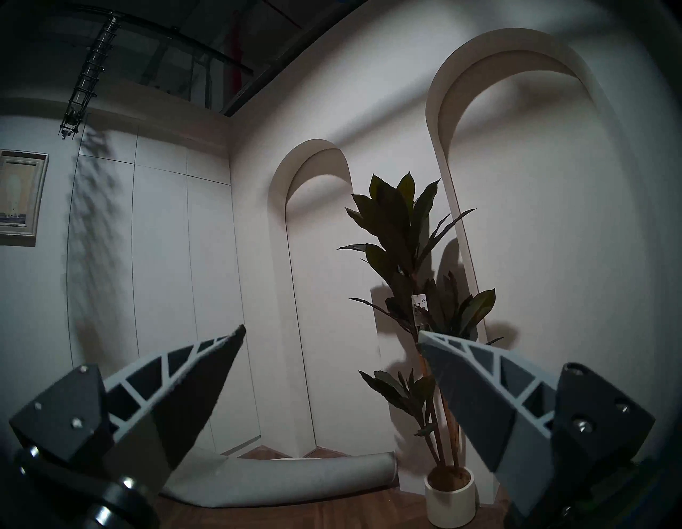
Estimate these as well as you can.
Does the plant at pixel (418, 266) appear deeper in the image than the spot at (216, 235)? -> no
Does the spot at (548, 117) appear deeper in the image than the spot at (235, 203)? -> no
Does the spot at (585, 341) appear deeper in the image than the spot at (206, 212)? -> no
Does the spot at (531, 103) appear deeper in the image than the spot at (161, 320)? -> no
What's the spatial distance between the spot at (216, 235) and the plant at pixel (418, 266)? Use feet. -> 5.5 feet
